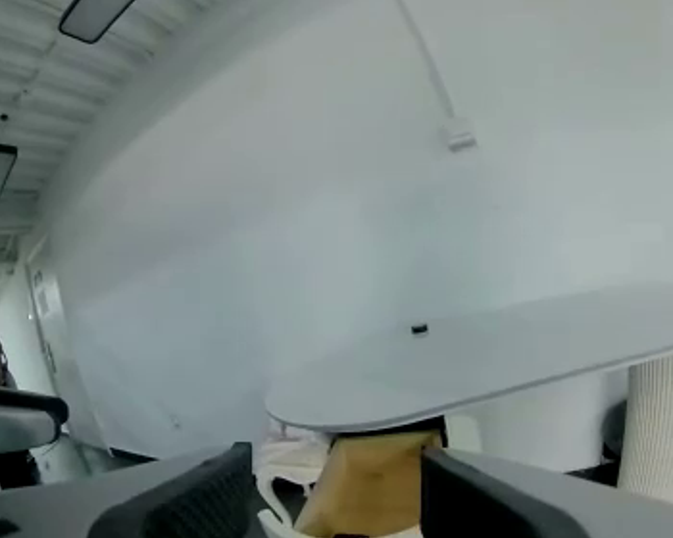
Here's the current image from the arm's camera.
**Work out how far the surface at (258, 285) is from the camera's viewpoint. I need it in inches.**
46.3 in or so.

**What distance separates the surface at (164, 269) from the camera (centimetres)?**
The depth is 137.6 cm.

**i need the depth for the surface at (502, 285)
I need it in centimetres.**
87.2 cm.

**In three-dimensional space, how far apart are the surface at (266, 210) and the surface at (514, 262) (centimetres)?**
Somewhere around 92.5 cm.

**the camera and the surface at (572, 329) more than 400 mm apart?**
Yes

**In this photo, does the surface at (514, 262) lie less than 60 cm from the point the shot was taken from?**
No

